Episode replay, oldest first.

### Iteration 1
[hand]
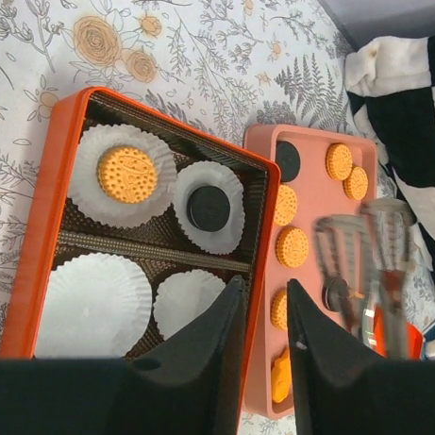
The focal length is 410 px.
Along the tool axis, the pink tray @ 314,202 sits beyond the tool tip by 11 in.

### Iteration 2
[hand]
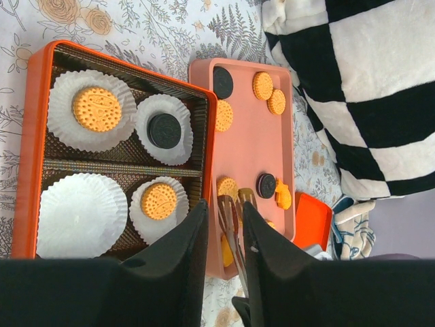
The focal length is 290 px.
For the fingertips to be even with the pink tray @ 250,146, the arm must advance 11 in.
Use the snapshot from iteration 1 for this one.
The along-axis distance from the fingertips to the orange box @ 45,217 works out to 4 in.

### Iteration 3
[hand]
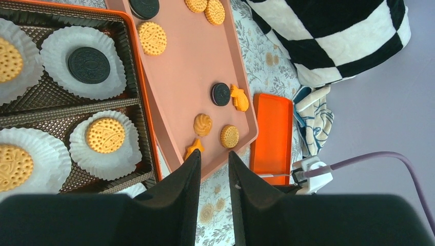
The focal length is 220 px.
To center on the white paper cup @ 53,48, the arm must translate left.

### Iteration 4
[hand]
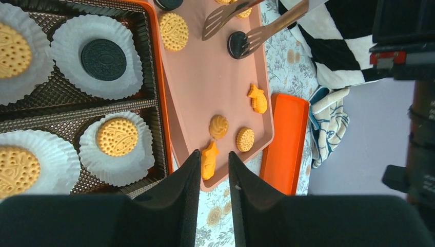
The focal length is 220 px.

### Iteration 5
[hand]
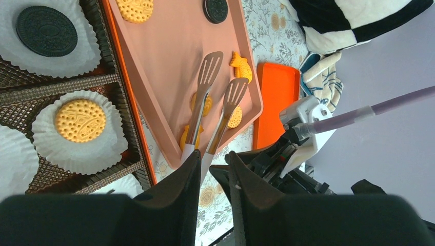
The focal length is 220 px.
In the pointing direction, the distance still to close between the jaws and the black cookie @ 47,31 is 5 in.

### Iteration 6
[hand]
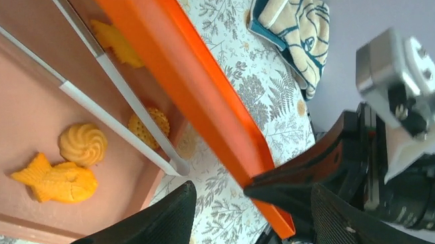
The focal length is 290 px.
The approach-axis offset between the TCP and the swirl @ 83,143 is 4 in.
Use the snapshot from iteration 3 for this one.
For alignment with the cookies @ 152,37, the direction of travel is left.
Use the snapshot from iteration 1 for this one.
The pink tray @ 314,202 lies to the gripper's right.
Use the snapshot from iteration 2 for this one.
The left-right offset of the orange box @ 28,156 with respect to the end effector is 7 in to the left.
